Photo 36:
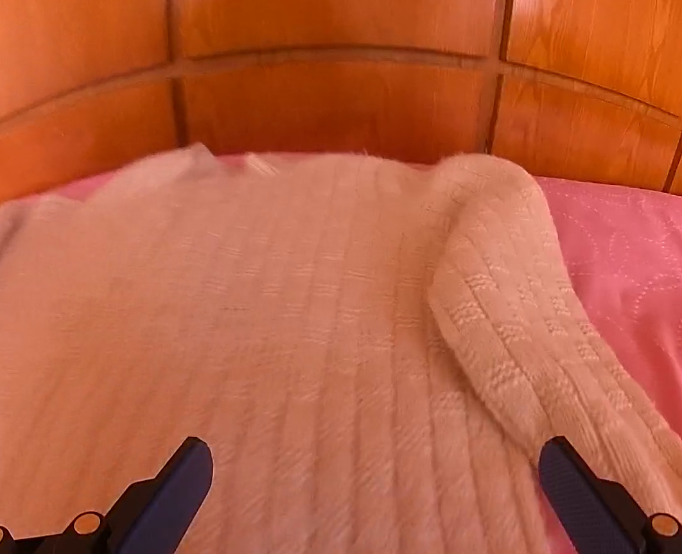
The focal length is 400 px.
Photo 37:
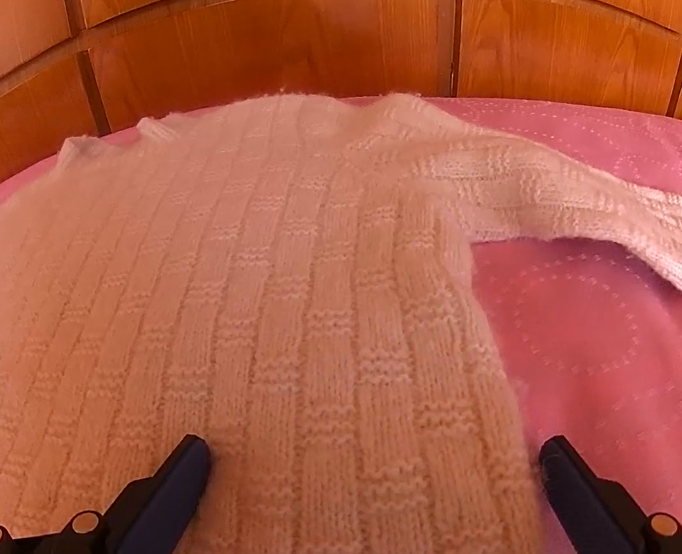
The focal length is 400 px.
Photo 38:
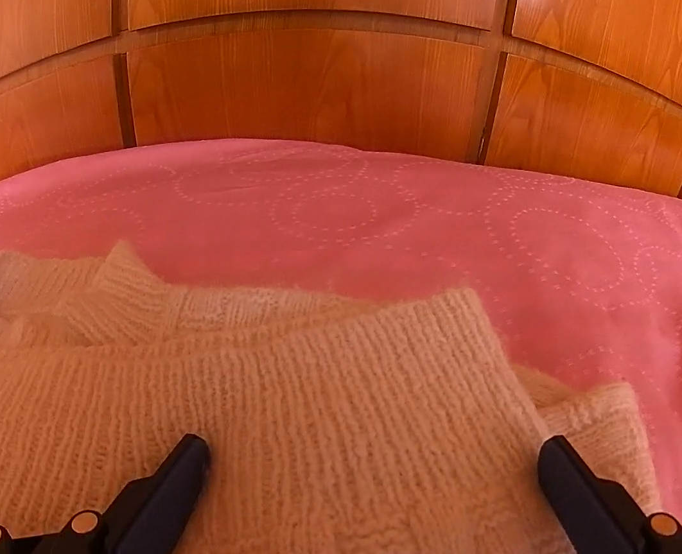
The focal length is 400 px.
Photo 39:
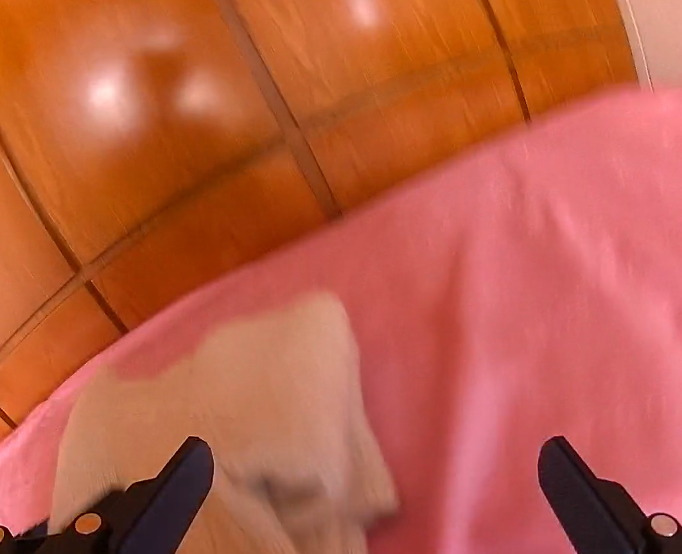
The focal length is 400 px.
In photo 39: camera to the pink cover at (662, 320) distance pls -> 7.3 in
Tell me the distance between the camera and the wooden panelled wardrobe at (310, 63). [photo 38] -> 14.8 in
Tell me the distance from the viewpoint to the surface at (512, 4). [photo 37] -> 13.8 in
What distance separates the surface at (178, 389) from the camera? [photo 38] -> 4.5 in
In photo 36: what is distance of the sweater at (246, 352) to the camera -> 7.9 in
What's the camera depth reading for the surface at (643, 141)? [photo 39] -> 14.8 in
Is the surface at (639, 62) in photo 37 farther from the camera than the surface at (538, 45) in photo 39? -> No
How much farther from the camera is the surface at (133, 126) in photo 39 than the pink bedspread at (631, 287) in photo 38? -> 10.7 in
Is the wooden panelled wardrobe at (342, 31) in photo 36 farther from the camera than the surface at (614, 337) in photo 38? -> Yes
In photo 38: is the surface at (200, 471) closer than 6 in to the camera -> Yes
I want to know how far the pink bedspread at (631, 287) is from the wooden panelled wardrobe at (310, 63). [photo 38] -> 14.3 in
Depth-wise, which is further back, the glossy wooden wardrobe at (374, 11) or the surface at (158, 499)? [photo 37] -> The glossy wooden wardrobe at (374, 11)
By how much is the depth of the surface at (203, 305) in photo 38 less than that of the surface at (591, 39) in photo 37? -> 8.9 in
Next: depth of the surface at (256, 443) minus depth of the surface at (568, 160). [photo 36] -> -13.7 in
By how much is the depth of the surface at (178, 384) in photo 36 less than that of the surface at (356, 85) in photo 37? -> 9.3 in
